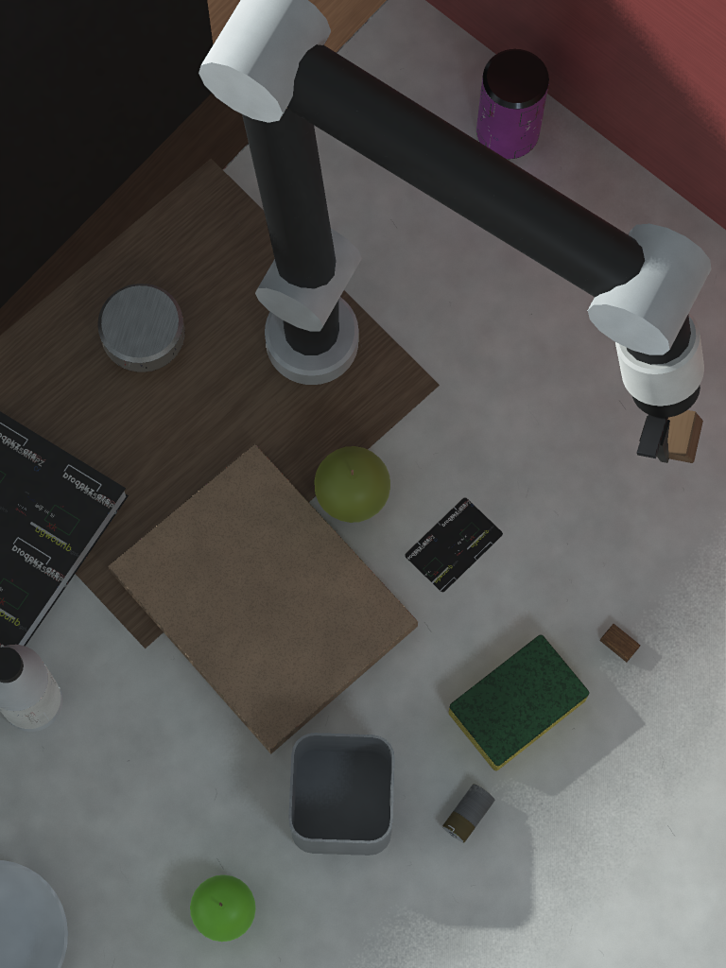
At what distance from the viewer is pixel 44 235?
2.888m

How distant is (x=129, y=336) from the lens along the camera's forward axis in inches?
84.32

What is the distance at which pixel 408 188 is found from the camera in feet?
7.319

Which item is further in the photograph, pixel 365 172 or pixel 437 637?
pixel 365 172

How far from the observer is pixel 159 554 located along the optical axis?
2089 mm

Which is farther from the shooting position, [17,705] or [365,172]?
[365,172]

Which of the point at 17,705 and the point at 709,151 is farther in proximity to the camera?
the point at 709,151

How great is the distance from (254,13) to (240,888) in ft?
2.667

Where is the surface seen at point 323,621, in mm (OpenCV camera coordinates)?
(-38, 132, 2069)

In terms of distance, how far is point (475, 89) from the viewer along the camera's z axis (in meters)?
2.264

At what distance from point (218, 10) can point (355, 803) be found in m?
1.429

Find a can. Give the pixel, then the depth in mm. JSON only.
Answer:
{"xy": [512, 102], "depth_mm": 2125}

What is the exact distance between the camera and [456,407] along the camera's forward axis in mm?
2160

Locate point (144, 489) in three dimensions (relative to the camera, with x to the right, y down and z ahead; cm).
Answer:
(-21.7, 0.5, 213.2)

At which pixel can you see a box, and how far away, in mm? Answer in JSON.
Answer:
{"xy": [263, 597], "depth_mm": 2076}

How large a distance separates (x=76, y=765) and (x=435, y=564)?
0.397m

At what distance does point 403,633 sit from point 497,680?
10.1 centimetres

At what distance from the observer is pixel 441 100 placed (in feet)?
7.416

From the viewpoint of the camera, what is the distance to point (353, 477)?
206.4cm
